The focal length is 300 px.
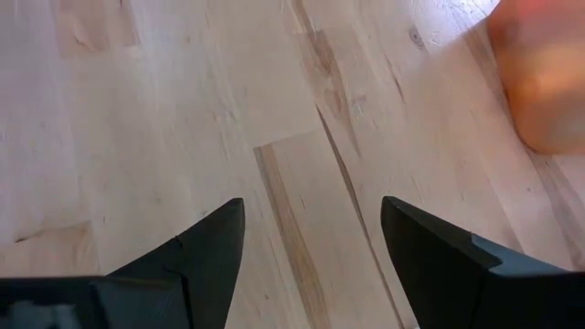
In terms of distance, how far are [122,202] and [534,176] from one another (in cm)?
23.9

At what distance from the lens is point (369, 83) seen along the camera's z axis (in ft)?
0.61

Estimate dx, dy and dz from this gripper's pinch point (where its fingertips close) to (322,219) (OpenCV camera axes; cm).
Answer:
(0.6, 1.2, 5.0)

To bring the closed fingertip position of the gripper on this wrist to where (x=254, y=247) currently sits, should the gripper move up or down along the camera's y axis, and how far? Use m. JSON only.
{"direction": "down", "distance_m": 0.025}

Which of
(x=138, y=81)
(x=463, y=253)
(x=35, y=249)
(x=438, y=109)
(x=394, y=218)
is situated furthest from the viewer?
(x=438, y=109)

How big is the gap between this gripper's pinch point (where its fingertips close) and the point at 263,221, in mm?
54

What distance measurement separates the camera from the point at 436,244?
78 millimetres

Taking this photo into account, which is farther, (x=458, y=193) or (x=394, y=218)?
(x=458, y=193)

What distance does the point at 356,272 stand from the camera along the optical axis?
0.15 metres

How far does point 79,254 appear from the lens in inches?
5.51

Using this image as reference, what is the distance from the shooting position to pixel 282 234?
155mm

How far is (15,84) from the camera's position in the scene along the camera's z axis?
157 mm

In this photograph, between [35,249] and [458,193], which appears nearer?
[35,249]

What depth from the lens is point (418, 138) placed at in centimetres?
18.0

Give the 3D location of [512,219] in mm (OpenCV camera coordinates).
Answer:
(131, 34, 174)

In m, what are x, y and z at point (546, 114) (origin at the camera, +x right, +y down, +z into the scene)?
(0.147, -0.027, 0.170)

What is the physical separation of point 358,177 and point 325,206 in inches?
1.00

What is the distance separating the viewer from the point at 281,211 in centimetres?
15.8

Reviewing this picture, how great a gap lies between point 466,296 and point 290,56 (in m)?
0.16

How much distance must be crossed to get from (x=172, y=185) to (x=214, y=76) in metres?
0.07

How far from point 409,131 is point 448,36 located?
81 millimetres

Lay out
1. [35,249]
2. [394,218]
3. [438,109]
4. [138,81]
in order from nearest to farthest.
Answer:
[394,218] < [35,249] < [138,81] < [438,109]

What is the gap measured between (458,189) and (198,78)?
16.6cm

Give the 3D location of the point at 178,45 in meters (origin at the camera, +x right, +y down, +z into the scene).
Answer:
(-0.067, -0.070, 0.176)

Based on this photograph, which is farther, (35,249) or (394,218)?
(35,249)

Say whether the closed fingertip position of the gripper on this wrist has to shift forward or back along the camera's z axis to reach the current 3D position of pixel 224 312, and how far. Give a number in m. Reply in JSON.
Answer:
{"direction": "back", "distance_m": 0.023}

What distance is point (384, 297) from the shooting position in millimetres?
153
